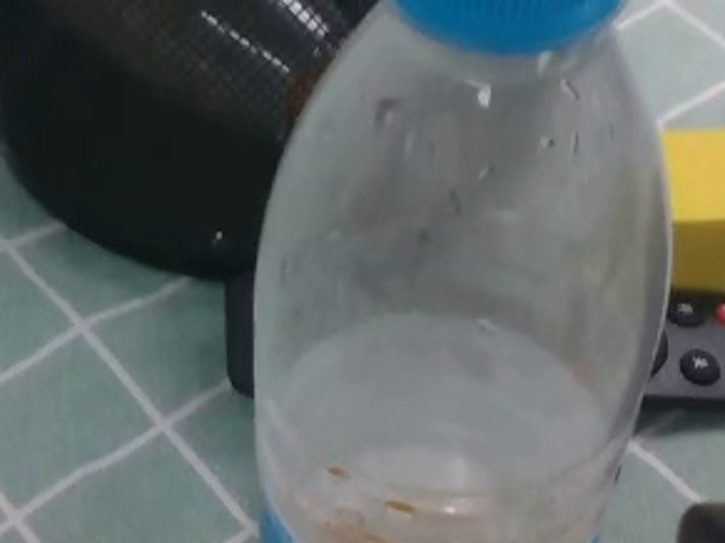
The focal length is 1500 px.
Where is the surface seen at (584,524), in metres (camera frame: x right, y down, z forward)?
(0.036, 0.042, 0.252)

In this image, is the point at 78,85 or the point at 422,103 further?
the point at 78,85

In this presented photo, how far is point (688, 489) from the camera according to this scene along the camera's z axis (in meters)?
0.40

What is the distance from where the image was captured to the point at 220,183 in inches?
16.00

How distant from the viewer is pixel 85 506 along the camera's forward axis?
0.38 metres

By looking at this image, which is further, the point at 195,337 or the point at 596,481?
the point at 195,337

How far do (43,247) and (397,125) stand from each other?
0.839 feet

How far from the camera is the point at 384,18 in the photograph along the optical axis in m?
0.20

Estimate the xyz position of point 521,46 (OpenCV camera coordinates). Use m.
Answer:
(0.019, -0.027, 0.185)

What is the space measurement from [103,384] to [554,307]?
0.21 meters

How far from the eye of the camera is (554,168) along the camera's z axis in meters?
0.20

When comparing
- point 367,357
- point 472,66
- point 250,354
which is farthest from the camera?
point 250,354

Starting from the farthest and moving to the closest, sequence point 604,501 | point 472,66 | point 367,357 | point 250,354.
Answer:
point 250,354 → point 604,501 → point 367,357 → point 472,66

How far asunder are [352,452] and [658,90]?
11.64 inches

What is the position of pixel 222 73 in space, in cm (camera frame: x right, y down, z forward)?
(-3.6, -5.2, 39.1)

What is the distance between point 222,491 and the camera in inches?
15.12

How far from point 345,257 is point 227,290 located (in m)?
0.21

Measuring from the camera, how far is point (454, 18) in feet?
0.60

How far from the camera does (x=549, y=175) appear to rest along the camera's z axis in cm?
20.1

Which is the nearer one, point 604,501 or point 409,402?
point 409,402

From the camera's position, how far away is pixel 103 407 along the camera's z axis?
1.310 feet

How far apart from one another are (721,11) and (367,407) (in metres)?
0.34
